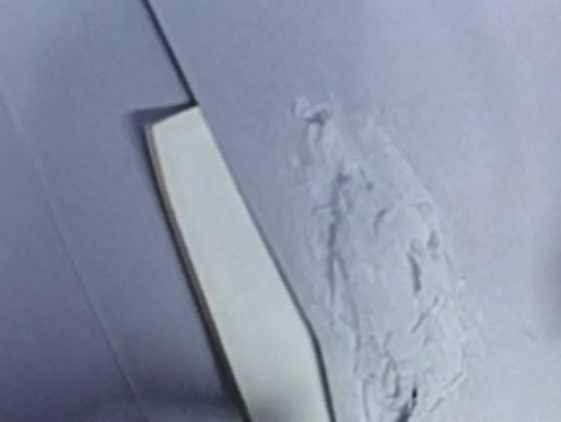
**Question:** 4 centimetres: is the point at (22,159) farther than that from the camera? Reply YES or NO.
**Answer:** YES

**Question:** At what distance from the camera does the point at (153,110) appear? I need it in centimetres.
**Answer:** 8.7 centimetres

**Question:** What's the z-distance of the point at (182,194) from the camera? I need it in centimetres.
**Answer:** 9.0 centimetres

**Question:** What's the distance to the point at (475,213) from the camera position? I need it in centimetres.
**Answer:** 11.8 centimetres

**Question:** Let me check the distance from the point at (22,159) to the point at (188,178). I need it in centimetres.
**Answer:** 2.3 centimetres

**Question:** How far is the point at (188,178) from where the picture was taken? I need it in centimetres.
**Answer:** 9.0 centimetres

